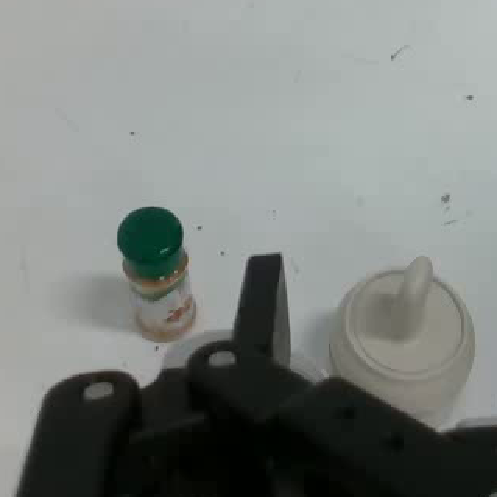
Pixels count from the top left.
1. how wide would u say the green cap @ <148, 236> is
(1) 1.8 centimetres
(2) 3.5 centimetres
2
